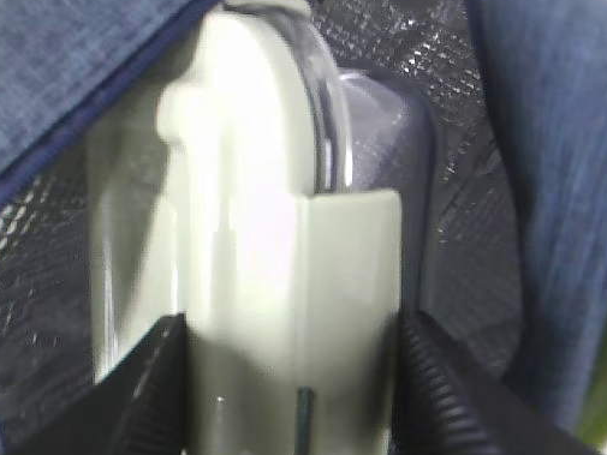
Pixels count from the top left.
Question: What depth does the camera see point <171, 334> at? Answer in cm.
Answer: ~10 cm.

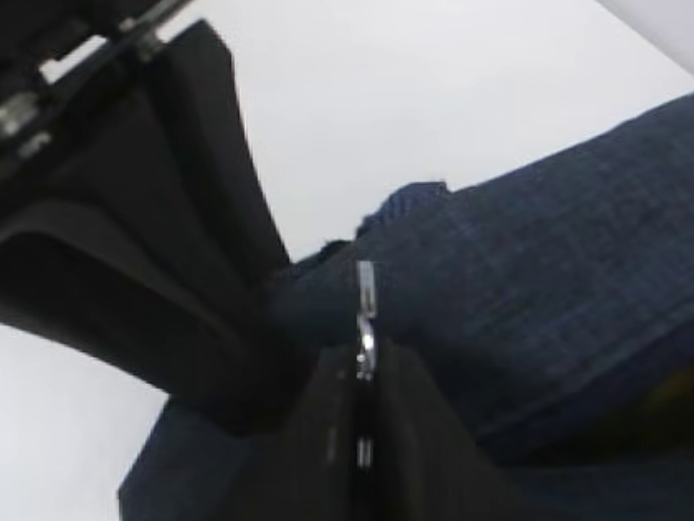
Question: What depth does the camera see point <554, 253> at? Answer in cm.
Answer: ~14 cm.

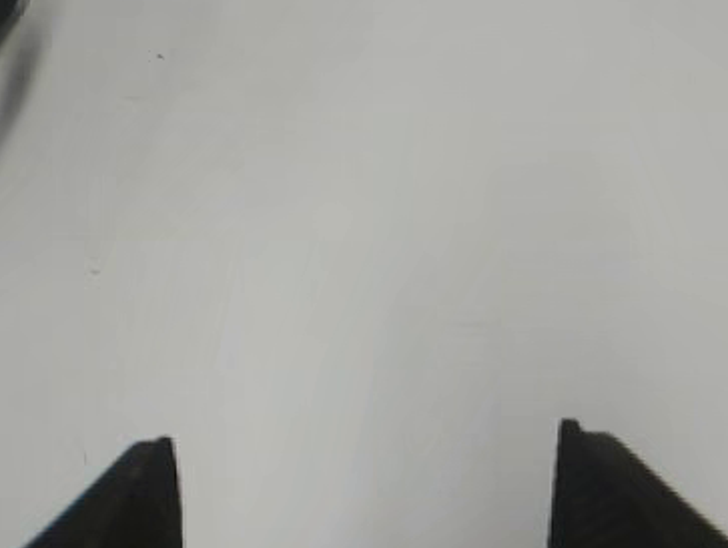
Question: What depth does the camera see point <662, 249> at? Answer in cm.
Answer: ~40 cm.

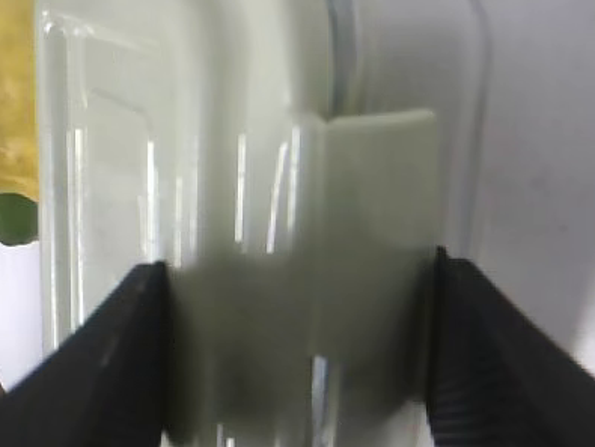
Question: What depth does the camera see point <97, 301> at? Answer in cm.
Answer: ~14 cm.

